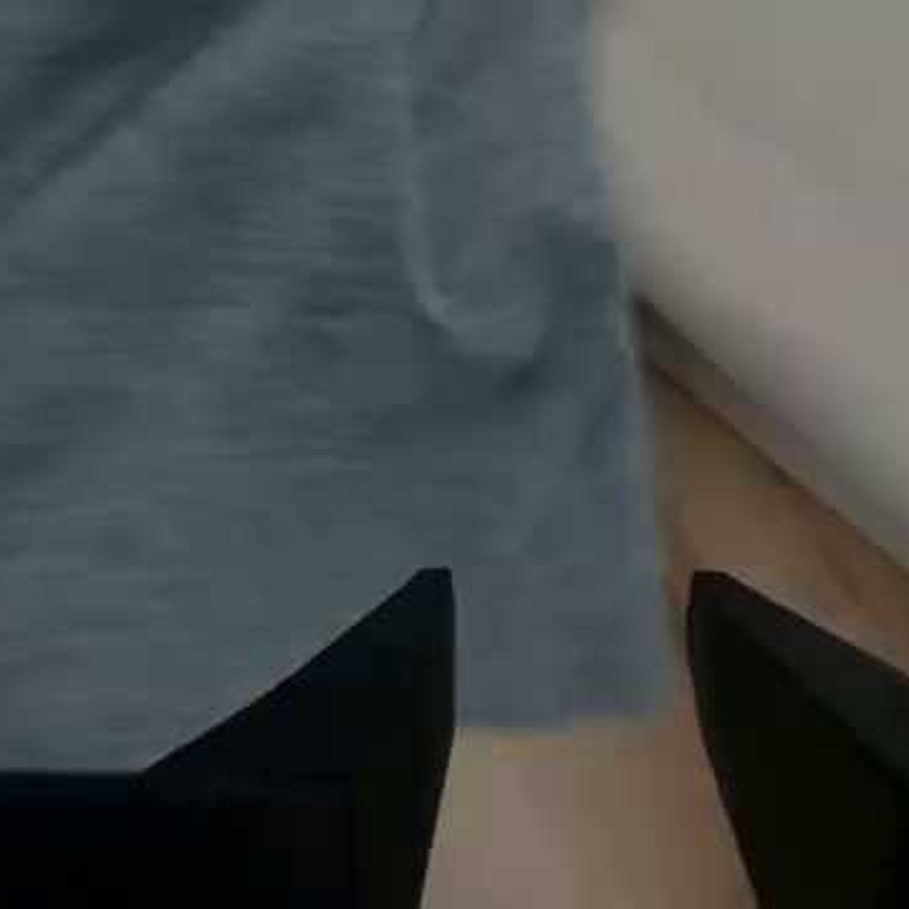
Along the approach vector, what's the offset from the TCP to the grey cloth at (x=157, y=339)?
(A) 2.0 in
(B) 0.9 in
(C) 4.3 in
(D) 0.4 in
A
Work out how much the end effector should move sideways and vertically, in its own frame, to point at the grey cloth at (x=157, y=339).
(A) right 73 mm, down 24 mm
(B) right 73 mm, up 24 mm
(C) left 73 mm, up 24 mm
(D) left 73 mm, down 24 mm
C
